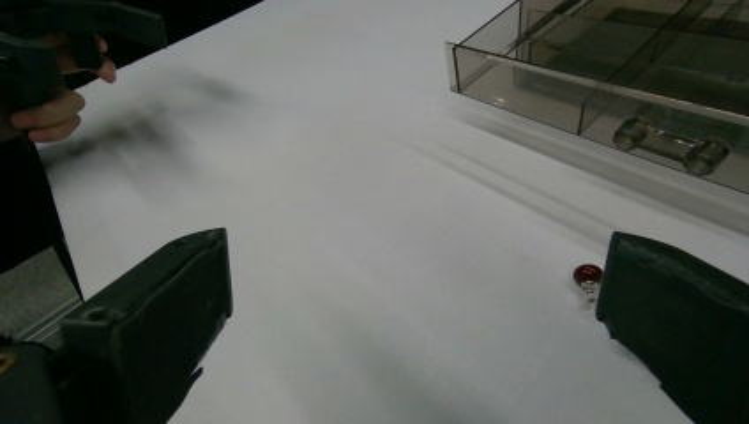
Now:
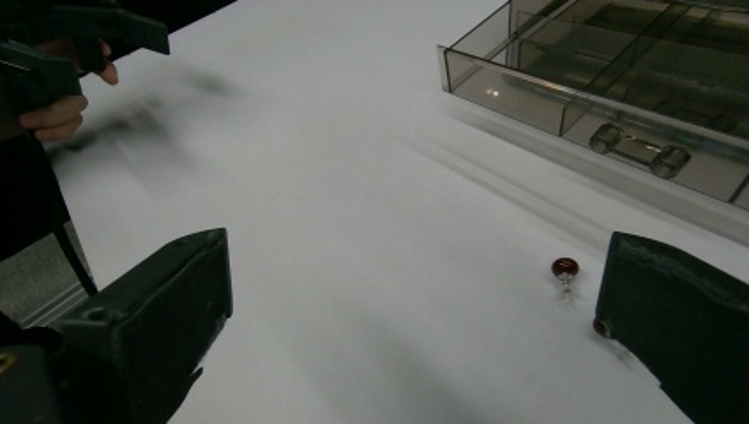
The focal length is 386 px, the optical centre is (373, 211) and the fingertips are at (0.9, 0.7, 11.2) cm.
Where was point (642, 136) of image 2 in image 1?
[671, 131]
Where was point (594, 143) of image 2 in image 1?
[618, 139]
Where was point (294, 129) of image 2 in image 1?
[296, 134]
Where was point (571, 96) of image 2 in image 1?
[592, 88]
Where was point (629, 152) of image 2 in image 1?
[659, 147]
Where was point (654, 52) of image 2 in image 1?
[677, 46]
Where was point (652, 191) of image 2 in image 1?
[681, 195]
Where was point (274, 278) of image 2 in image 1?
[271, 285]
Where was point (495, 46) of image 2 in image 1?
[505, 46]
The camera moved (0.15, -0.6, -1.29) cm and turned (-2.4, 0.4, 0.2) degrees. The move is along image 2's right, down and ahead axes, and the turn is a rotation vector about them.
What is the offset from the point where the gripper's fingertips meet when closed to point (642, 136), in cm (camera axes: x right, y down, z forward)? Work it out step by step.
Match in image 1: (671, 131)
Lens distortion: small
Corrected for the turn = (671, 131) rotated by (2.4, -0.4, -0.2) degrees = (669, 113)
Disparity in x = 669 − 642 = 27 px
Pixels from centre = 669 − 373 = 296 px
Depth = (focal length × move right − pixels from centre × move ahead) ÷ disparity = (386 × 0.15 − 296 × (-1.29)) ÷ 27 = (57.9 − (-381.84)) ÷ 27 = 439.74 ÷ 27 = 16.3 cm
Right of the camera = (x − centre x) × depth ÷ focal length = (642 − 373) × 16.3 ÷ 386 = 11.4 cm
Down from the camera = (y − centre y) × depth ÷ focal length = (136 − 211) × 16.3 ÷ 386 = -3.2 cm
Offset = (right, down, depth) − fingertips = (11.4, -3.2, 16.3) − (0.9, 0.7, 11.2) = (10.5, -3.9, 5.1) cm
Between the fingers? no
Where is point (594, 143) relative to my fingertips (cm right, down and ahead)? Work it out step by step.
Match in image 1: (618, 139)
Lens distortion: small
Corrected for the turn = (618, 139) rotated by (2.4, -0.4, -0.2) degrees = (616, 122)
Disparity in x = 616 − 594 = 22 px
Pixels from centre = 616 − 373 = 243 px
Depth = (focal length × move right − pixels from centre × move ahead) ÷ disparity = (386 × 0.15 − 243 × (-1.29)) ÷ 22 = (57.9 − (-313.47)) ÷ 22 = 371.37 ÷ 22 = 16.9 cm
Right of the camera = (x − centre x) × depth ÷ focal length = (594 − 373) × 16.9 ÷ 386 = 9.7 cm
Down from the camera = (y − centre y) × depth ÷ focal length = (143 − 211) × 16.9 ÷ 386 = -3.0 cm
Offset = (right, down, depth) − fingertips = (9.7, -3.0, 16.9) − (0.9, 0.7, 11.2) = (8.8, -3.7, 5.7) cm
Between the fingers? no
